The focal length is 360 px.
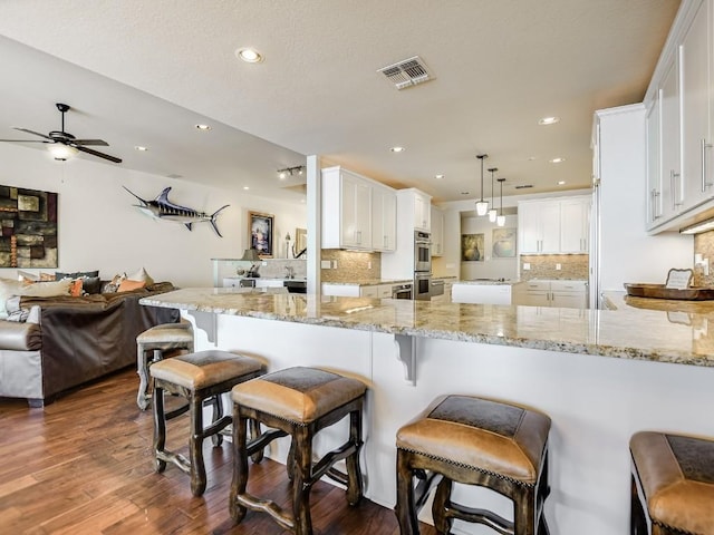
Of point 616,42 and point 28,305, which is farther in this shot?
point 28,305

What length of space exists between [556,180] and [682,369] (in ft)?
17.3

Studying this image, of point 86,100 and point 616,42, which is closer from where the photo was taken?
point 616,42

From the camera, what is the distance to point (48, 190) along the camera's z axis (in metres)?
5.07

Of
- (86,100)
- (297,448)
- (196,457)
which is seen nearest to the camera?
(297,448)

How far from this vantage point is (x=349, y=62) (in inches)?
92.0

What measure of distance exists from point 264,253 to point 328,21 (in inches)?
268

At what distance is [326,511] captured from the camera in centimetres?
169

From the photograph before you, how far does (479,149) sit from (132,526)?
4.32 metres

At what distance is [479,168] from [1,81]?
201 inches

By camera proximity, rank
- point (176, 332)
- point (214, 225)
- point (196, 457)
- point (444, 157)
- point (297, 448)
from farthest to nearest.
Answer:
1. point (214, 225)
2. point (444, 157)
3. point (176, 332)
4. point (196, 457)
5. point (297, 448)

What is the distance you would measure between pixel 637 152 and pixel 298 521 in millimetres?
3178

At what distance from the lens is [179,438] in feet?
7.90

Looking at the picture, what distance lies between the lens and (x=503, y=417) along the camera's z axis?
1.16m

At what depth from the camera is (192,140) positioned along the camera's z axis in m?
4.57

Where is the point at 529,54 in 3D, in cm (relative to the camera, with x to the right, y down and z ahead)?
(107, -132, 223)

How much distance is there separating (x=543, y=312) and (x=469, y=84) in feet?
6.06

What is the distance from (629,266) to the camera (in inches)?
106

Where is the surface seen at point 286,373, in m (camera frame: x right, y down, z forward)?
(-0.32, 0.48, 1.61)

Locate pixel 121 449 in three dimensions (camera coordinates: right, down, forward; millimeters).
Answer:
(-1484, 1147, 2266)

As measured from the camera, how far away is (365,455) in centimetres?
174

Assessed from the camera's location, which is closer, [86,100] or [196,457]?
[196,457]

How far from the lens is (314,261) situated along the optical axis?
175 inches
